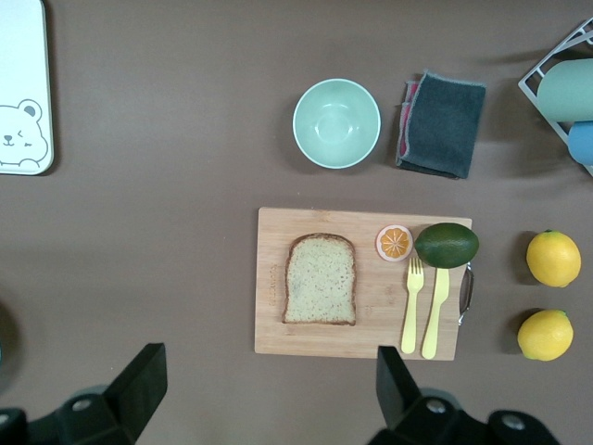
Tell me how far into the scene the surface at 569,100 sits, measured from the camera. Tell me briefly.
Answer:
Measured from the camera, the surface at 569,100 is 0.452 m away.
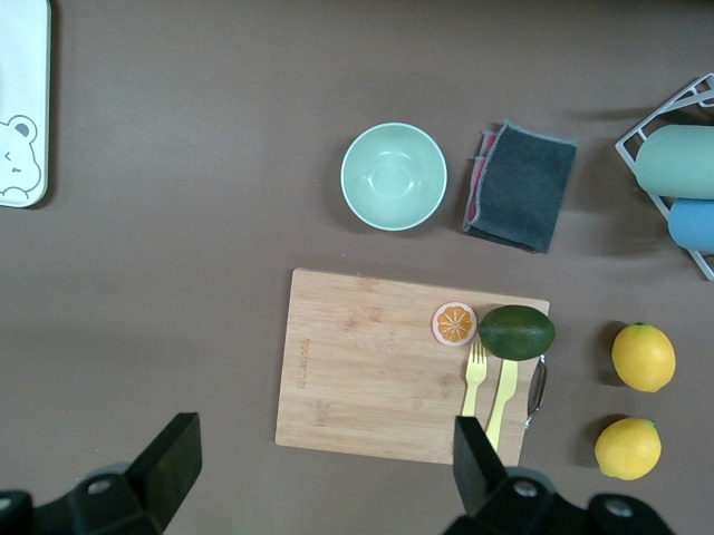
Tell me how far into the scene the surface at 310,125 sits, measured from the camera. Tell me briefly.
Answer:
Measured from the camera, the surface at 310,125 is 0.529 m away.
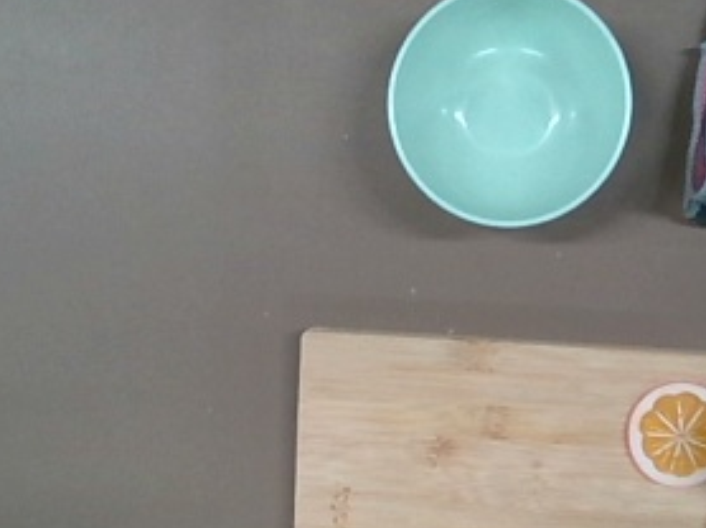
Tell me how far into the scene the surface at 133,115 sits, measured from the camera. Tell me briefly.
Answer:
Measured from the camera, the surface at 133,115 is 0.565 m away.
